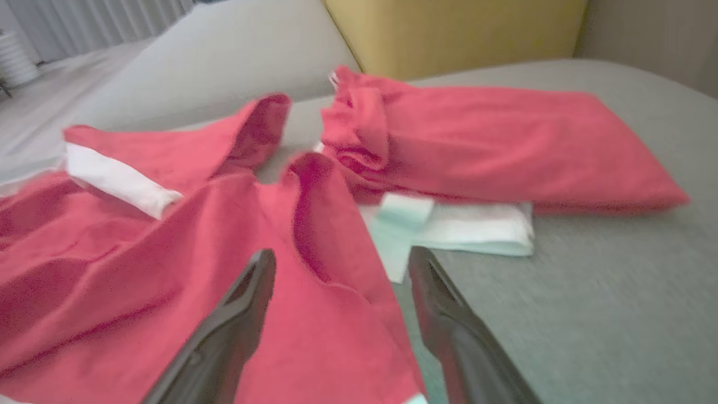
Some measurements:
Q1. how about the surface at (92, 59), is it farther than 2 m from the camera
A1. yes

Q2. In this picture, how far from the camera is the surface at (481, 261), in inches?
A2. Around 6.9 in.

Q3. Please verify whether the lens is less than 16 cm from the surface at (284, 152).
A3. no

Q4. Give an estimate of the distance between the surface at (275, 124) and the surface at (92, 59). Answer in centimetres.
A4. Somewhere around 357.6 cm.

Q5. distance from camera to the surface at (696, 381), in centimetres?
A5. Close to 12.5 cm.

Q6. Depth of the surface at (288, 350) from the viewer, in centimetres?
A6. 14.0 cm from the camera.

